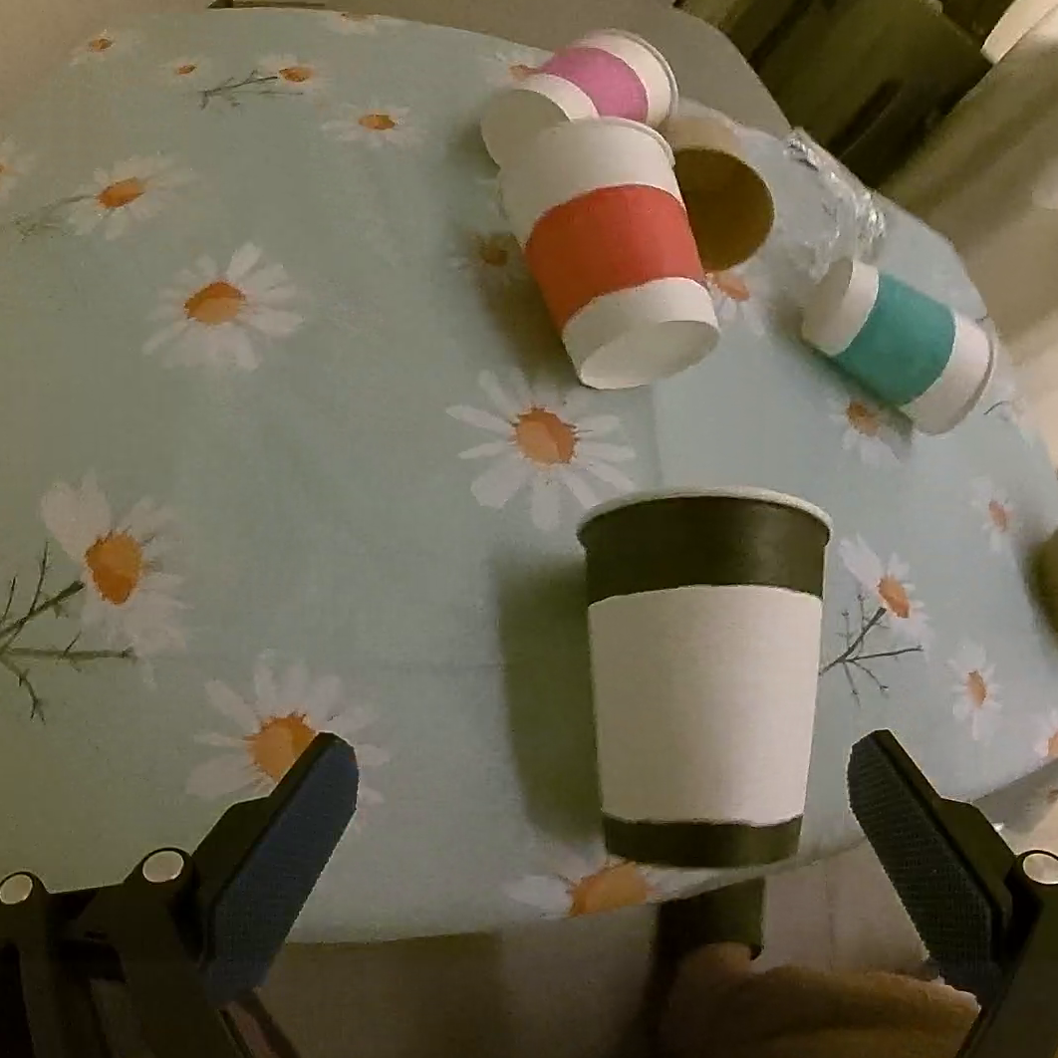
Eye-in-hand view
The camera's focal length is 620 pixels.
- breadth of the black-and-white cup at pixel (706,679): 5.8 cm.
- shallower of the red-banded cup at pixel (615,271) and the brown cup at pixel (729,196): The red-banded cup.
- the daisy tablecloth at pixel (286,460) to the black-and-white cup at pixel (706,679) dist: 13.8 cm.
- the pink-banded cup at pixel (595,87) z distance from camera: 22.3 cm.
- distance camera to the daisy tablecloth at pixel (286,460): 16.9 cm.
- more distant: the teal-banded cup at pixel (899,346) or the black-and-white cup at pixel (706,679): The teal-banded cup.
